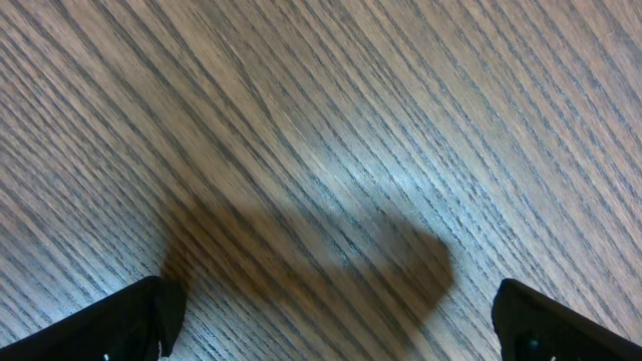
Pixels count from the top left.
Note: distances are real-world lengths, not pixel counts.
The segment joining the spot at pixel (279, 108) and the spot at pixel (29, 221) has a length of 0.076 m.
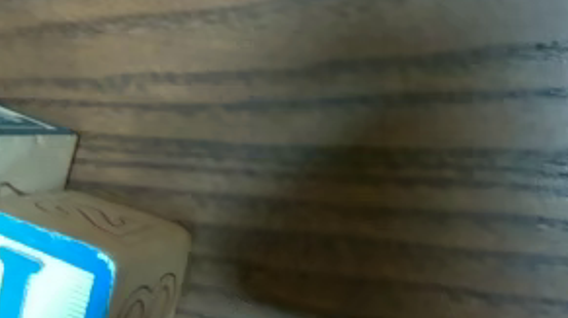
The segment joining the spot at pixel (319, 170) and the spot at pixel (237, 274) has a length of 0.025 m.
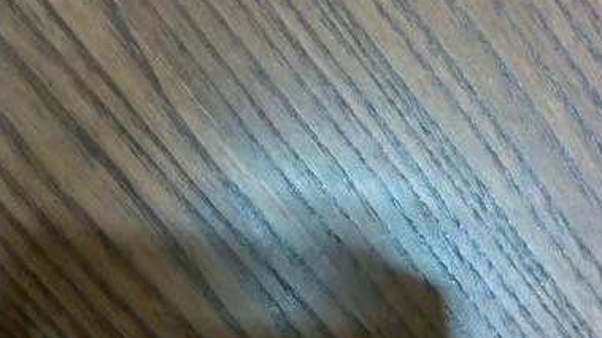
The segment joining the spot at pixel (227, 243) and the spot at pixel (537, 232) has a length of 0.068 m.
